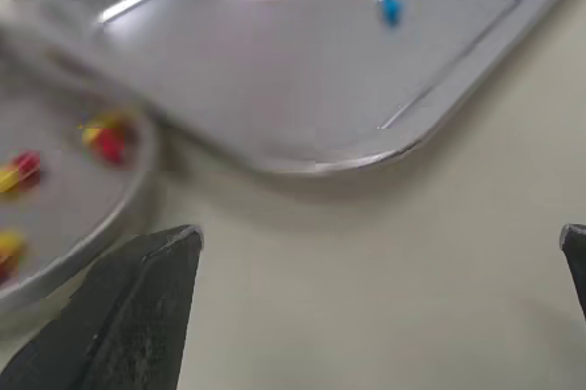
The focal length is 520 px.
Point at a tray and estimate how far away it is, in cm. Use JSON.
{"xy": [114, 9], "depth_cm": 26.3}
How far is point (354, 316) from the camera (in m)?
0.149
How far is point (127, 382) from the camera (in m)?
0.067
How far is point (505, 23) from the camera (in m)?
0.212
